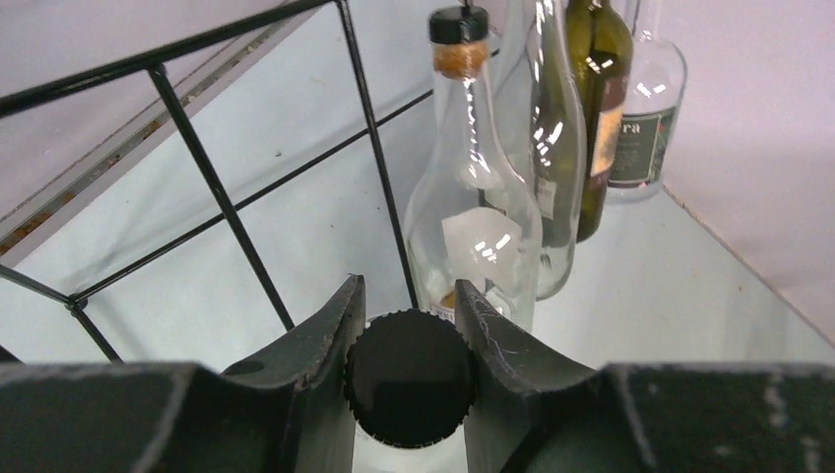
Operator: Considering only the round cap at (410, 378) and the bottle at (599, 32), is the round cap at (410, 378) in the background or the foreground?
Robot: the foreground
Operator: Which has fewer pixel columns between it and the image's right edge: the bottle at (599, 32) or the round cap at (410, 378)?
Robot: the bottle
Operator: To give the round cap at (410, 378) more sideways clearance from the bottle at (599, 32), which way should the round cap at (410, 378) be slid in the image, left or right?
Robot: left
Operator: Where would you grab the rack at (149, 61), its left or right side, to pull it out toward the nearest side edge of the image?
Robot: left
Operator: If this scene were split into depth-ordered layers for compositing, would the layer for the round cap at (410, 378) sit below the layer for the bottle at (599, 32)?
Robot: no
